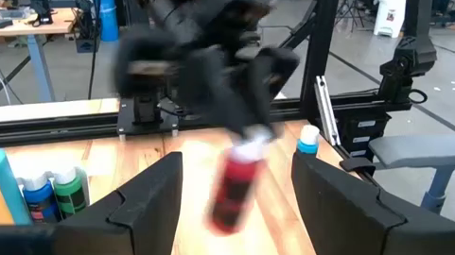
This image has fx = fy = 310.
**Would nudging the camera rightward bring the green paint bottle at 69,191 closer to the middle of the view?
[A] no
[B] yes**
A

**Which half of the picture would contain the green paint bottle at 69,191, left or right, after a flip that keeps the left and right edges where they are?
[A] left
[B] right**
A

